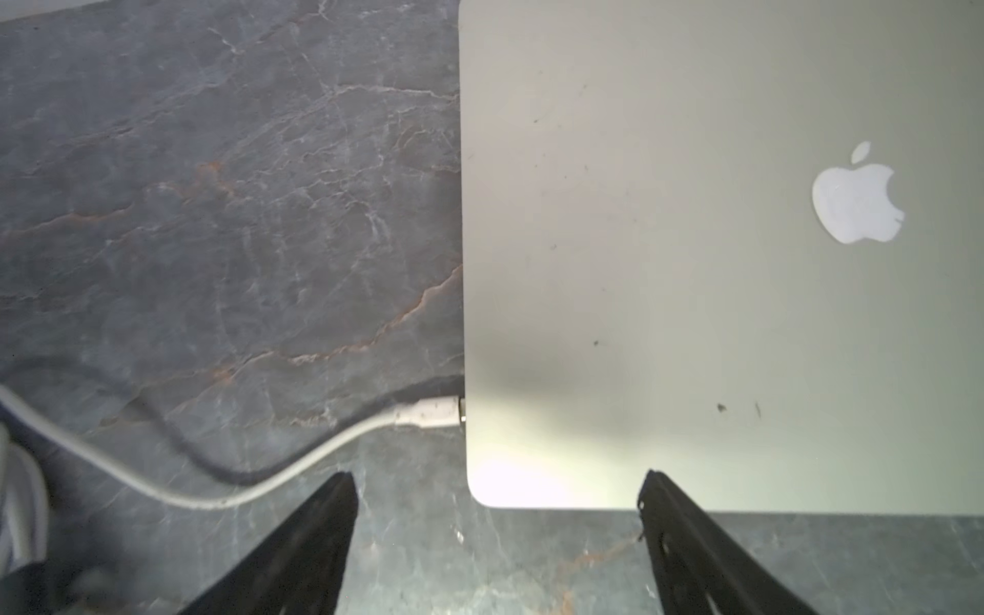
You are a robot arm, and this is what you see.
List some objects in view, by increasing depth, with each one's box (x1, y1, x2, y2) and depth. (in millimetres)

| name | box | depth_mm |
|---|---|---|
| silver laptop | [460, 0, 984, 515] | 131 |
| white charging cable | [0, 384, 461, 510] | 149 |

